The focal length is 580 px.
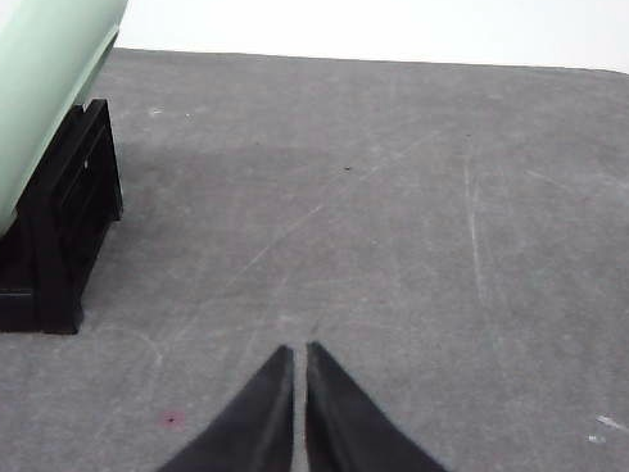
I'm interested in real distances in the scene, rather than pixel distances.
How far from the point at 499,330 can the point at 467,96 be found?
1.170 ft

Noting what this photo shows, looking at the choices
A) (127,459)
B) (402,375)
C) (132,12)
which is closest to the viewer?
(127,459)

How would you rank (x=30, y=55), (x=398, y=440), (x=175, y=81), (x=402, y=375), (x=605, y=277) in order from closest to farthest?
(x=398, y=440) < (x=30, y=55) < (x=402, y=375) < (x=605, y=277) < (x=175, y=81)

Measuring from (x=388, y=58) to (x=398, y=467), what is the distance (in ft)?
2.178

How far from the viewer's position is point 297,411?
0.834ft

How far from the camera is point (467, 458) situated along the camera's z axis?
244mm

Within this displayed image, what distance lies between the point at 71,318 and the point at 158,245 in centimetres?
8.2

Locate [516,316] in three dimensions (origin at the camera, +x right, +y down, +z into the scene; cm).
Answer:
(11.0, 4.3, 32.0)

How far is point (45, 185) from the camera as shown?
247mm

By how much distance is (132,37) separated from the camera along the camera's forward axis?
668 millimetres

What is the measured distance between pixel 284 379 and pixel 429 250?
0.273 meters

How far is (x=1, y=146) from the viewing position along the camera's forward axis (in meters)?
0.206

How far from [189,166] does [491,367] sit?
0.870 ft

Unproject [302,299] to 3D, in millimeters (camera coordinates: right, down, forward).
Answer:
(-7, 35, 320)

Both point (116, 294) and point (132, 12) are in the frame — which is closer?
point (116, 294)

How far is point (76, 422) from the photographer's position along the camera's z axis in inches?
9.63

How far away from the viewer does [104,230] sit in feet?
1.161

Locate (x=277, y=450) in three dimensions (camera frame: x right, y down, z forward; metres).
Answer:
(-0.006, 0.033, 0.089)

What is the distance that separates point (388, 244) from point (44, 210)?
0.204 metres

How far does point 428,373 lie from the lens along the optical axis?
11.07 inches

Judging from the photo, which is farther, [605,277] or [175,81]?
[175,81]

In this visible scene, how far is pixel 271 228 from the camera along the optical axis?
376 millimetres

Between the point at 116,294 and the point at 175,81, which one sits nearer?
the point at 116,294
